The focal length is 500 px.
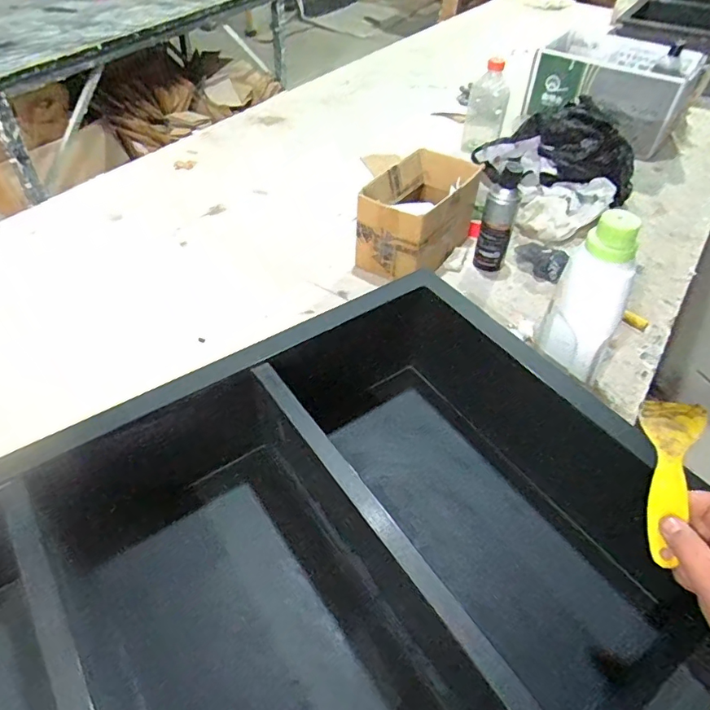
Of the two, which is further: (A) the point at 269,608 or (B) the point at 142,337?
(B) the point at 142,337

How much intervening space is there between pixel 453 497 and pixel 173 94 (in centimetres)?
241.3

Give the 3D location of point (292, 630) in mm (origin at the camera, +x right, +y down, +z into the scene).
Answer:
(-66, 292, 534)

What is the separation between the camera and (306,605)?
0.551 meters

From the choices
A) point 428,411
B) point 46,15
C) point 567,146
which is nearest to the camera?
point 428,411

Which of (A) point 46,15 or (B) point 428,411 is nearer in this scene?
(B) point 428,411

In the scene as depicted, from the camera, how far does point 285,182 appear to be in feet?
3.975

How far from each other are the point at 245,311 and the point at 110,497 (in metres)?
0.398

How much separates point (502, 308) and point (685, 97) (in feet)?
2.495

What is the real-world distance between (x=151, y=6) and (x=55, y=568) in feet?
7.664

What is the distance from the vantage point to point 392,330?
28.55 inches

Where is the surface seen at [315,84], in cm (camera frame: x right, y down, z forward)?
(-11.7, -80.4, 150.1)

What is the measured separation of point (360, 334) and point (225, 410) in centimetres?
23.2

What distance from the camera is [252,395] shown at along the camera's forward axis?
0.629 meters

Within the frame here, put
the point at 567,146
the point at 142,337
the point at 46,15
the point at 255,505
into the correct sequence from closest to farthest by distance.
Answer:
the point at 255,505, the point at 142,337, the point at 567,146, the point at 46,15

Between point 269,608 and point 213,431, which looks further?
point 213,431

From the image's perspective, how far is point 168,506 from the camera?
1.953ft

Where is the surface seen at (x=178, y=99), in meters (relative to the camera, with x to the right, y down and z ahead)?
(-0.829, -1.202, 2.385)

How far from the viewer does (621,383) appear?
79.9 cm

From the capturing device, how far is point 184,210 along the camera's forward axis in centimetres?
108.2

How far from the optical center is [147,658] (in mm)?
504

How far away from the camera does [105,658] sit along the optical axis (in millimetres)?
493

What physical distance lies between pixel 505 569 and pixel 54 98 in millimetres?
2269
